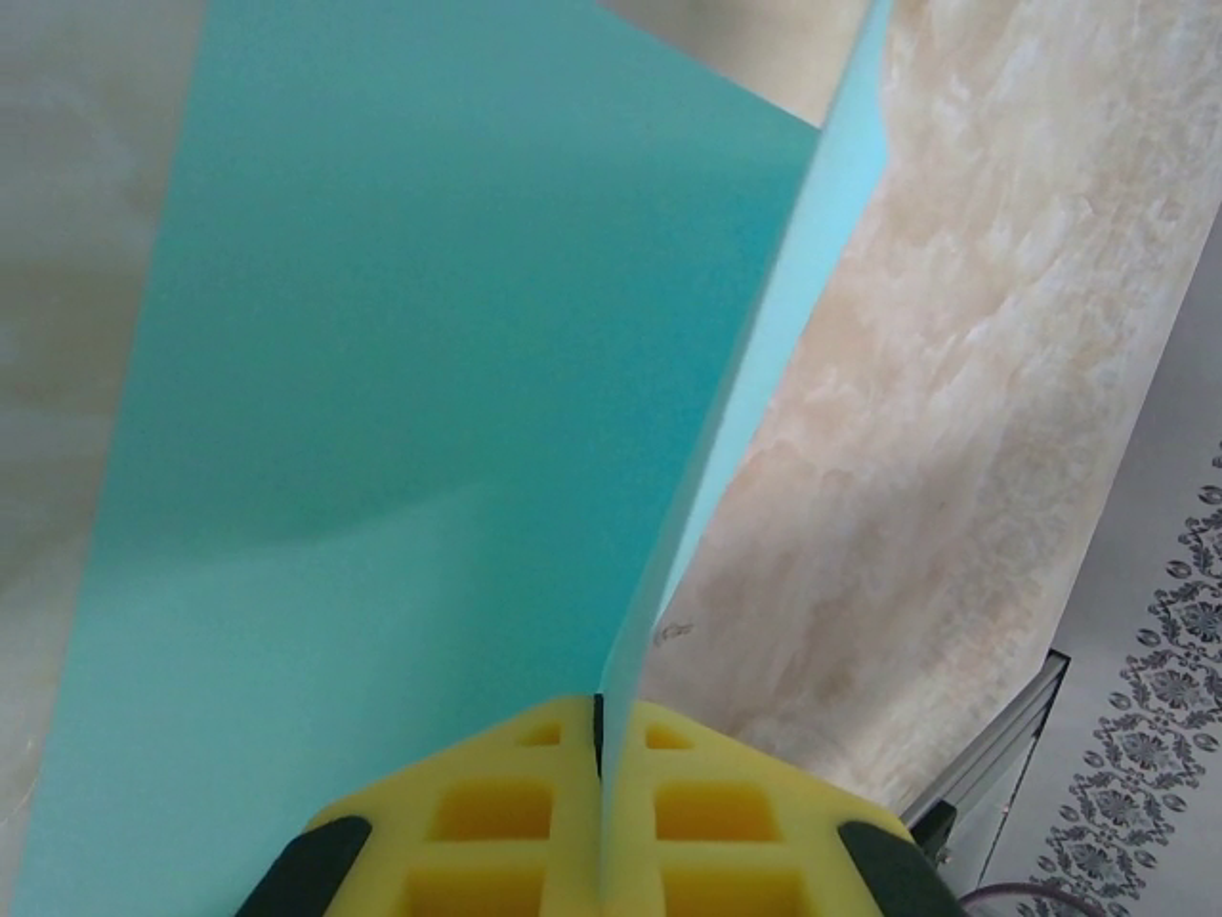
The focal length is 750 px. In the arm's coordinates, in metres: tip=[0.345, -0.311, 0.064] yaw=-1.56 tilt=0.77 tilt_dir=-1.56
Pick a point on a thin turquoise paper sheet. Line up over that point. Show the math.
Thin turquoise paper sheet: pixel (468, 239)
Where the gripper would land: (408, 583)
Gap right in the picture ≈ 0.017 m
Gap up in the picture ≈ 0.053 m
Picture right, in the arm's axes = (cos(yaw), sin(yaw)) = (cos(-1.56), sin(-1.56)) = (0.011, -1.000)
Picture up, in the arm's axes = (-sin(yaw), cos(yaw)) = (1.000, 0.011)
Move = gap right × picture right + gap up × picture up = 0.017 × (0.011, -1.000) + 0.053 × (1.000, 0.011) = (0.053, -0.016) m
Target = tip + move = (0.345, -0.311) + (0.053, -0.016) = (0.398, -0.327) m
Length of the move = √(0.053² + (-0.016)²) = 0.055 m
Lined up before moving (within 0.02 m)? 0.055 ≥ 0.02, so no
